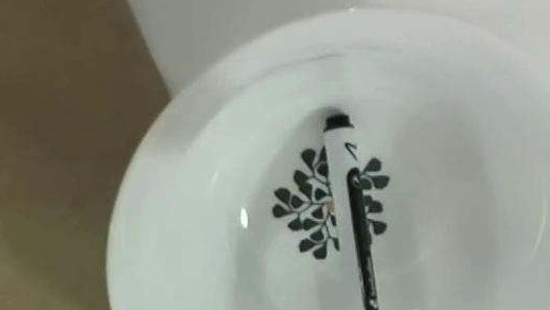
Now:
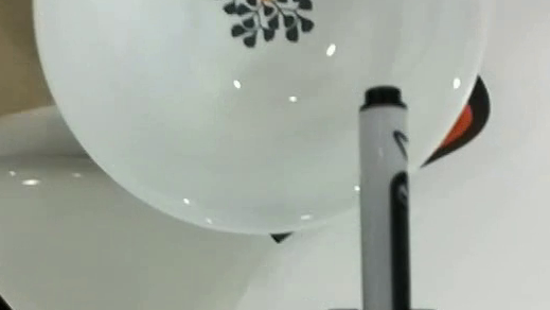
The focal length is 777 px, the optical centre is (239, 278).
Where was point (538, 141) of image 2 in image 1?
out of view
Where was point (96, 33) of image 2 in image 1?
[178, 302]
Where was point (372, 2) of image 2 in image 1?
[449, 194]
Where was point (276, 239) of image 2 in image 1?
out of view
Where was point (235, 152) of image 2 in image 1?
out of view
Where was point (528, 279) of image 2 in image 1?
out of view
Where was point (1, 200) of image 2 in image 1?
out of view
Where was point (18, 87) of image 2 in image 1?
out of view
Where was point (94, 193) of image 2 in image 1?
out of view
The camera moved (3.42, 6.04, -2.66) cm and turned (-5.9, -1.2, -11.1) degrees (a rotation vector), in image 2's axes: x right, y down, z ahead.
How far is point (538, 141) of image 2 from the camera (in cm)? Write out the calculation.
Same point in image 1: out of view, so can't triangulate
Estimated depth ≈ 33.3 cm
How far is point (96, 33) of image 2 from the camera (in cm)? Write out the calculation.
Same point in image 1: (178, 302)
Lens distortion: small
Corrected for the turn = (178, 302) rotated by (5.9, 1.2, 11.1) degrees = (198, 212)
Parallax in y = 212 − 33 = 179 px
Pixels from centre = 212 − 278 = -66 px
Depth = (focal length × move down − pixels from centre × move ahead) ÷ parallax = (777 × 6.04 − (-66) × (-2.66)) ÷ 179 = (4693.08 − 175.56) ÷ 179 = 4517.52 ÷ 179 = 25.2 cm
